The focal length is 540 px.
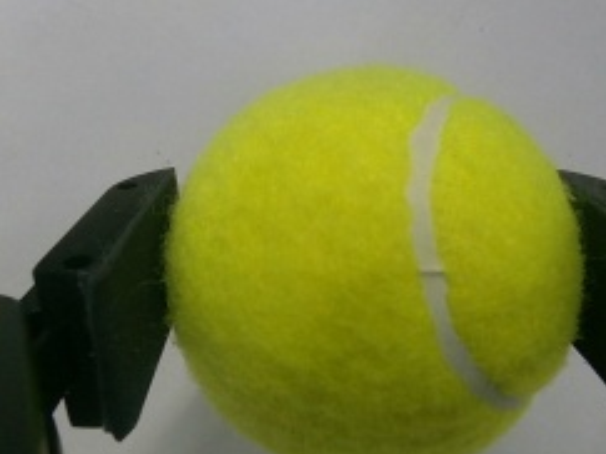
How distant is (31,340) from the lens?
0.245 ft

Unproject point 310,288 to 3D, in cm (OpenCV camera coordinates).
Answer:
(0.1, 0.9, 7.6)

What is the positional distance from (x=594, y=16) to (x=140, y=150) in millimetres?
183

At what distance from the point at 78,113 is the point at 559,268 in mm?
157

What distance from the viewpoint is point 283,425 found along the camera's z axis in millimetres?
82

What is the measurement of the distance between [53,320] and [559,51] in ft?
0.67

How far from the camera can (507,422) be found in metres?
0.09

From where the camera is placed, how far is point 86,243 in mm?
84

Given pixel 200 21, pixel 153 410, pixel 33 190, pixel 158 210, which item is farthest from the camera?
pixel 200 21

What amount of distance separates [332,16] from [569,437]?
0.17 meters

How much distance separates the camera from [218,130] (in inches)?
7.22

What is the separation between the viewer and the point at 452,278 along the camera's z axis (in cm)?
7.4

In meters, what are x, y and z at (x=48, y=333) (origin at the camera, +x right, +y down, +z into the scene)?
(-0.036, 0.015, 0.078)

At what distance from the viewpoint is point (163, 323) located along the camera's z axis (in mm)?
99

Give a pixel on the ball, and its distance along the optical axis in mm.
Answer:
(372, 265), 75 mm

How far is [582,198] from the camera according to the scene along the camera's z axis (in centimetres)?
9.7

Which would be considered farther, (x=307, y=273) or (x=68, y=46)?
(x=68, y=46)

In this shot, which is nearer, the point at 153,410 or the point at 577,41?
the point at 153,410
